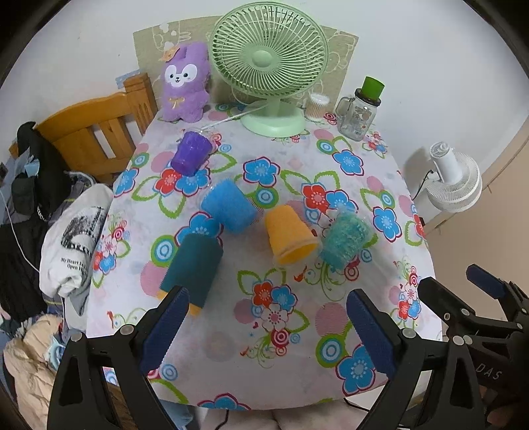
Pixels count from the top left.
Next: overall length of the orange cup near (x=293, y=242). Round it.
4 inches
Ignore everything else; how wide is the orange cup near (x=293, y=242)? Round it.
2 inches
From the camera, how far is the green desk fan? Round it.
10 inches
Looking at this photo, what's the depth of the purple plush toy? Round it.
14 inches
What's the depth to the orange cup near (x=293, y=242)? Round it.
10 inches
Let me check the distance from the green desk fan near (x=280, y=62) to the orange cup near (x=293, y=242). Round it.
12 inches
